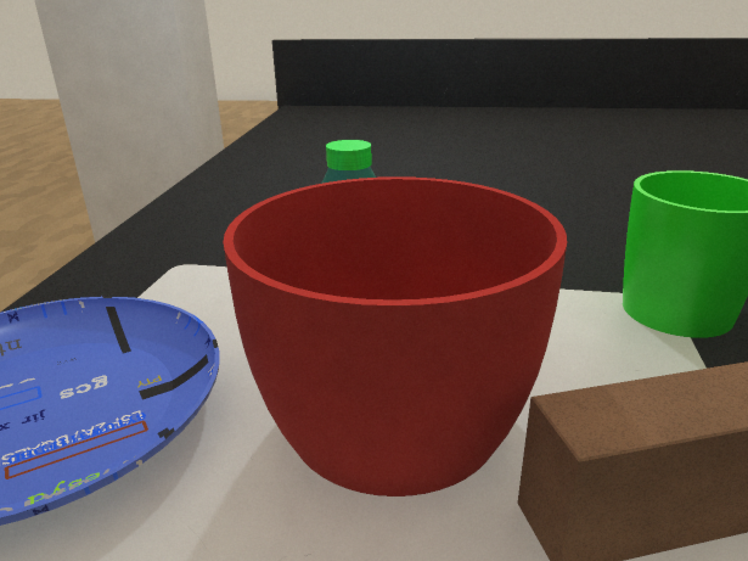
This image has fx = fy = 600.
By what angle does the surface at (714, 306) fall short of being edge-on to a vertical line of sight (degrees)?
6
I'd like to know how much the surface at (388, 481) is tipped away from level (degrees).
69
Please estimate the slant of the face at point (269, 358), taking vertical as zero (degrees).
5
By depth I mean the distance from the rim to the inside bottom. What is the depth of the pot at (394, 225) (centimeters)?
11.2
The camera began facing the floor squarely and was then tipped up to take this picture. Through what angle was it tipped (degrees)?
64
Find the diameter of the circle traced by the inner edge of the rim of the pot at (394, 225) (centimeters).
14.9
